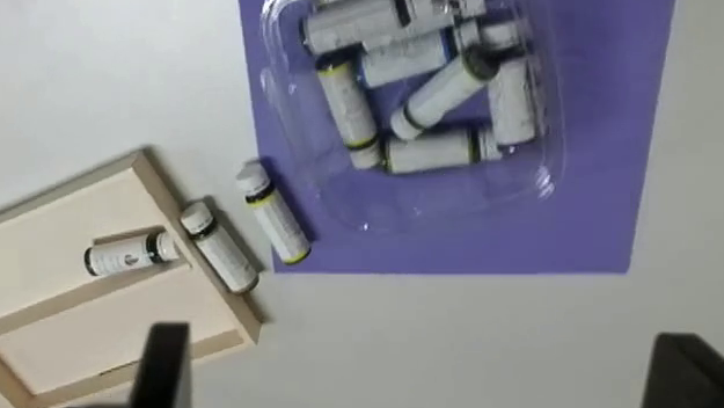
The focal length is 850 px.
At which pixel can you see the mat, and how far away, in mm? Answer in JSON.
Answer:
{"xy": [584, 230], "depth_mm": 624}

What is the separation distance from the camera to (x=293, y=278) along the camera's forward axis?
0.666 m

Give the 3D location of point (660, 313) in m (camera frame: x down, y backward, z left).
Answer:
(0.083, -0.663, -0.222)

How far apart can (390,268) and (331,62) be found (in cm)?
18.2

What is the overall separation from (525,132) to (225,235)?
230 millimetres

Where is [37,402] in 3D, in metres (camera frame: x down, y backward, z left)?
(0.183, -0.747, 0.299)

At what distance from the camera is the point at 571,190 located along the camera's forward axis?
60.7 cm

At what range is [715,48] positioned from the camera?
55.2 centimetres

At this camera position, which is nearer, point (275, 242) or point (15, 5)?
point (15, 5)

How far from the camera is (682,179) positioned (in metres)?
0.601

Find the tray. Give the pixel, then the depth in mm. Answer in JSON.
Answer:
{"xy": [109, 341], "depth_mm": 710}

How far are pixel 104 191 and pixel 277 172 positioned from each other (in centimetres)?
13.5

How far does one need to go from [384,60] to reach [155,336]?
0.412m

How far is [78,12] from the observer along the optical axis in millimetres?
557

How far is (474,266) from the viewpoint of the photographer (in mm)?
646

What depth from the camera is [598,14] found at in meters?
0.541

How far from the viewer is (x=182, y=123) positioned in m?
0.598

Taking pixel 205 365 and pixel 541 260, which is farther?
pixel 205 365

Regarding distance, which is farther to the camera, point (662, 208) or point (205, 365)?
point (205, 365)
